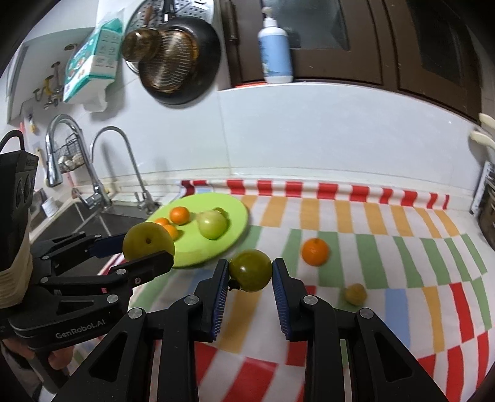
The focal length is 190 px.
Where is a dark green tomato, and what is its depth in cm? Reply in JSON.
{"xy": [251, 271], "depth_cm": 10.9}
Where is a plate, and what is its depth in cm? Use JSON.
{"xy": [213, 250], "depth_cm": 28.7}
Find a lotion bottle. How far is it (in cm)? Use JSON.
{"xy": [275, 49], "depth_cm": 26.6}
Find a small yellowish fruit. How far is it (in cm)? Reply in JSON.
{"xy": [356, 294], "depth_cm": 18.6}
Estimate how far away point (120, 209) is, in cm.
52.5
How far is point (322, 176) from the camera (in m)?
0.390
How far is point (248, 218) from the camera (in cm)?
37.2
